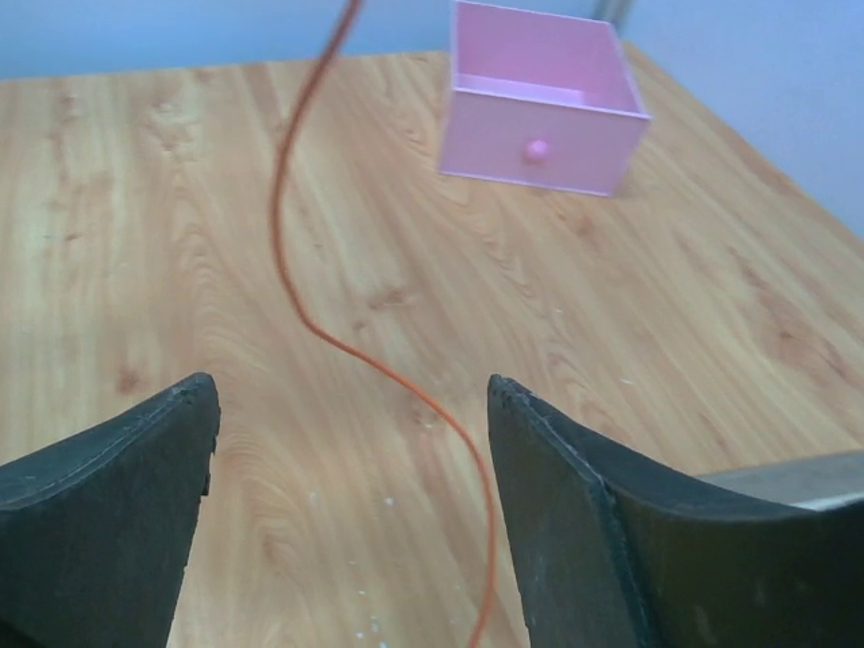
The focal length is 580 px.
[INFO] lateral correction for the pink box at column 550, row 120: right
[INFO] forward TCP travel left to the pink box: 31.4 centimetres
